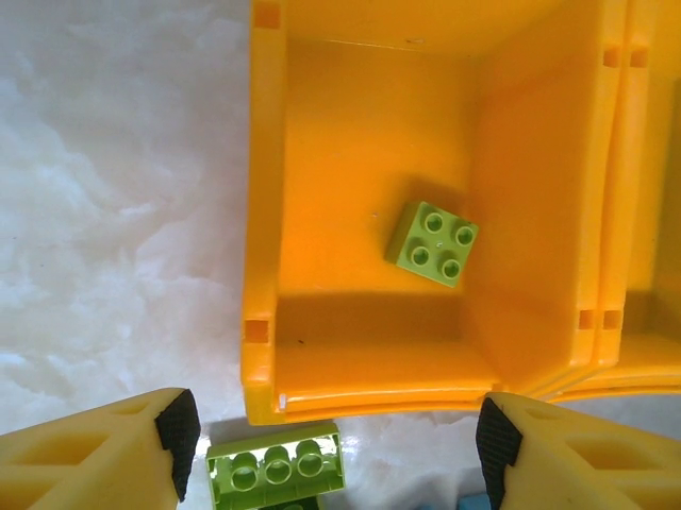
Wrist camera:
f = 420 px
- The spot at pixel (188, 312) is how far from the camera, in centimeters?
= 19.6
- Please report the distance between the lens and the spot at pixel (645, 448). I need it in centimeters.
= 6.5
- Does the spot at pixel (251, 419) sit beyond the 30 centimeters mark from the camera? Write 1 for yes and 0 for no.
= 0
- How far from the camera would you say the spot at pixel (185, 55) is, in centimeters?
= 18.2
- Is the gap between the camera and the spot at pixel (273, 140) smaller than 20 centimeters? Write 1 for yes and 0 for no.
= 1
